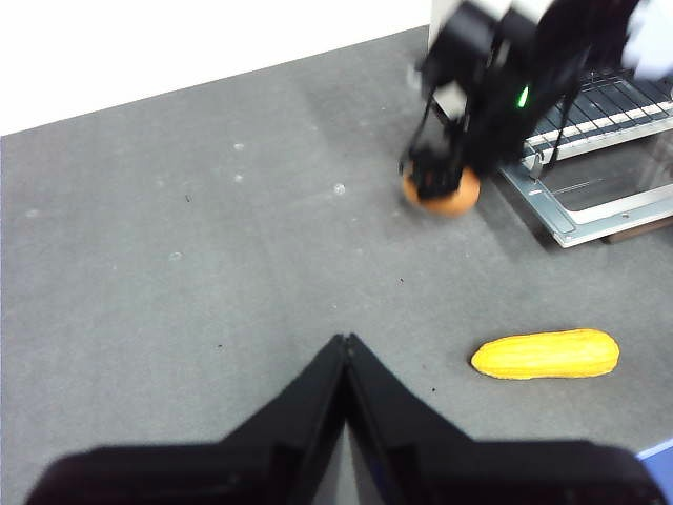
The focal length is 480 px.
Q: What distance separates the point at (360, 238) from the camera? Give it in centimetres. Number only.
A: 60.1
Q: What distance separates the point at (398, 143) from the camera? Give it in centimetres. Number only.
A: 70.6
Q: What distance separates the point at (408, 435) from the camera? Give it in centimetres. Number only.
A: 7.9
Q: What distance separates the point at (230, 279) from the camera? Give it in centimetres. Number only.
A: 57.6
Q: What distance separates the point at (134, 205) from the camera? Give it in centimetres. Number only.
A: 66.6
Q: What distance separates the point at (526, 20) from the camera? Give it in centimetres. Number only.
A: 39.6
